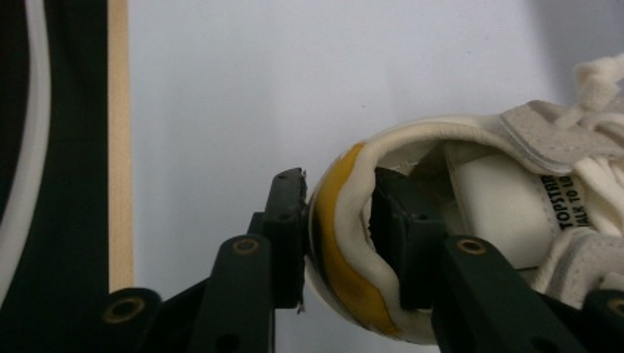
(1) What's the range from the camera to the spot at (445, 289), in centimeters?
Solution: About 6.1 centimeters
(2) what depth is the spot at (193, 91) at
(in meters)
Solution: About 0.159 meters
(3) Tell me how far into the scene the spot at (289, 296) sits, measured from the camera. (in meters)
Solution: About 0.069 meters
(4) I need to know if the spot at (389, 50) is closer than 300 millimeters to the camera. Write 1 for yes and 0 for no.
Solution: 1
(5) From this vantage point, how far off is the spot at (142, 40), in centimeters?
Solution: About 16.7 centimeters
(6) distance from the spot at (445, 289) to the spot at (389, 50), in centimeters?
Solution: About 12.4 centimeters
